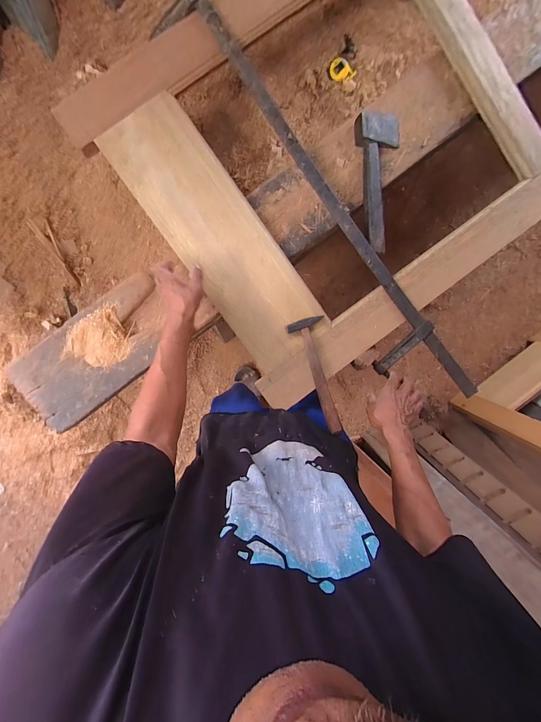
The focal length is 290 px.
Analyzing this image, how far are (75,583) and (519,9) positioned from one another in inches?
52.74

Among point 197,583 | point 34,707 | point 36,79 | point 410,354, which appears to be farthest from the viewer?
point 410,354

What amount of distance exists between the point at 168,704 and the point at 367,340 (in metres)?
0.639

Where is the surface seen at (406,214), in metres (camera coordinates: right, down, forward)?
(0.650, -0.701, 1.374)

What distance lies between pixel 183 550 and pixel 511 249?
5.873 feet

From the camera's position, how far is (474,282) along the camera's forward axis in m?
1.365

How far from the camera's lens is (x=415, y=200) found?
1.337 metres

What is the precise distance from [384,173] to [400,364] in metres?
0.916

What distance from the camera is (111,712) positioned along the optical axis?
145mm

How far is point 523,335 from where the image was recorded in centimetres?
144.9

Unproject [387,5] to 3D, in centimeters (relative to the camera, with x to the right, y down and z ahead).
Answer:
(32.3, -97.9, 79.2)

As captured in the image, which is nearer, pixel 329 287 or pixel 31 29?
pixel 31 29

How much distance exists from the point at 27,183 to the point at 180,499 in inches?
43.15

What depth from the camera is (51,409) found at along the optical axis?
641 mm

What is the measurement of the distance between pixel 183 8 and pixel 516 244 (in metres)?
1.546

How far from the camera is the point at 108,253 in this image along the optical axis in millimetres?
1031

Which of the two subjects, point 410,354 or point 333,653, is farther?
point 410,354

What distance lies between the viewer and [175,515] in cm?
27.0

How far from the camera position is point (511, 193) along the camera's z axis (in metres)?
0.698

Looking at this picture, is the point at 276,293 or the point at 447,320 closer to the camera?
the point at 276,293

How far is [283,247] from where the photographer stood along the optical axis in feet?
2.263

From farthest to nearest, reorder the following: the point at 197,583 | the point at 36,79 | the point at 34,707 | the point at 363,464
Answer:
the point at 363,464 > the point at 36,79 > the point at 197,583 > the point at 34,707

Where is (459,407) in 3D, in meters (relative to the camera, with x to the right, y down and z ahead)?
(0.915, 0.227, 1.390)
